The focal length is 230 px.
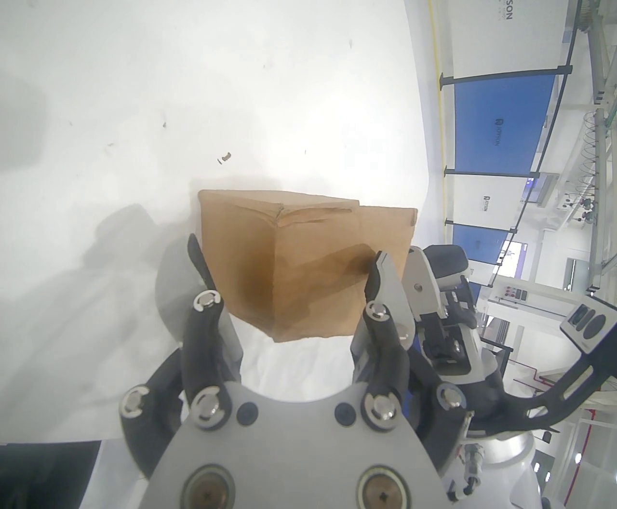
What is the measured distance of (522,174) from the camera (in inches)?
111.27

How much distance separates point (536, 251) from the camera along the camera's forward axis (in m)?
4.431

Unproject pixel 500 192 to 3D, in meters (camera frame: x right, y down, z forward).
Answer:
(2.938, -0.904, 3.231)

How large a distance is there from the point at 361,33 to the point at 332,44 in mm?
67

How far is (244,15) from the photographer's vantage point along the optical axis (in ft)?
0.497

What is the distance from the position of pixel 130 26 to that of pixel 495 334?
724.5 cm

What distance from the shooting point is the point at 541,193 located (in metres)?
4.000

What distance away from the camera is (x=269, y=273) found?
0.115 m

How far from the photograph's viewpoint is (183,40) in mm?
129

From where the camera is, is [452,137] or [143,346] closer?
[143,346]

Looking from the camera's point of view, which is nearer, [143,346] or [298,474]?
[298,474]

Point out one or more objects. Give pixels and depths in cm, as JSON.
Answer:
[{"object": "carton", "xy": [299, 261], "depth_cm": 11.8}]

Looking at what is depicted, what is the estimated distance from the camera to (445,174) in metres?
3.501

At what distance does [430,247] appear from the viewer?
25.9 cm

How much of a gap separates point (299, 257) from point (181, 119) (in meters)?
0.115

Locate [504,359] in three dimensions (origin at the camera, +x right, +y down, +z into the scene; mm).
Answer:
(1296, 663, 1376)

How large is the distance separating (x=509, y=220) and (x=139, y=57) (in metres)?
4.843
